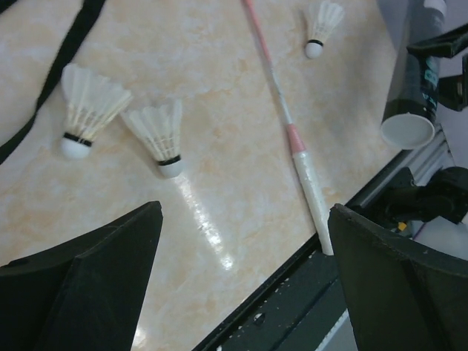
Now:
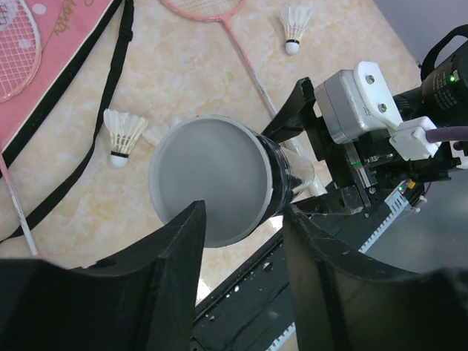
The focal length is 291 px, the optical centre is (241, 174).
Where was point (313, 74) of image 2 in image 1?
[328, 86]
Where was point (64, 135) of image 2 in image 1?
out of view
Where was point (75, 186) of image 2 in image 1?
out of view
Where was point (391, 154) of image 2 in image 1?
moved
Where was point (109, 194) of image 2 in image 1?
[48, 200]
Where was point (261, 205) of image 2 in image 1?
moved
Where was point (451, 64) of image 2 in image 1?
moved
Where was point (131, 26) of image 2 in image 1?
out of view
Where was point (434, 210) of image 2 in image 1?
hidden
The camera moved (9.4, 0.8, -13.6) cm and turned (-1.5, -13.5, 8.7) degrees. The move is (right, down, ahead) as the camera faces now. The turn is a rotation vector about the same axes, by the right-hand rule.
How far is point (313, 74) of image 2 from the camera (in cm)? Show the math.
In image 1: (328, 86)
Lens distortion: small
Corrected for the turn = (328, 86) rotated by (1.5, 13.5, -8.7) degrees = (394, 49)
Parallax in x = 394 − 313 = 81 px
Pixels from centre = 394 − 241 = 153 px
Depth = (focal length × move right − pixels from centre × move ahead) ÷ parallax = (291 × 9.4 − 153 × (-13.6)) ÷ 81 = (2735.4 − (-2080.8)) ÷ 81 = 4816.2 ÷ 81 = 59.5 cm
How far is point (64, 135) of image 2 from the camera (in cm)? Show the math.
In image 1: out of view, so can't triangulate
Estimated depth ≈ 44.0 cm
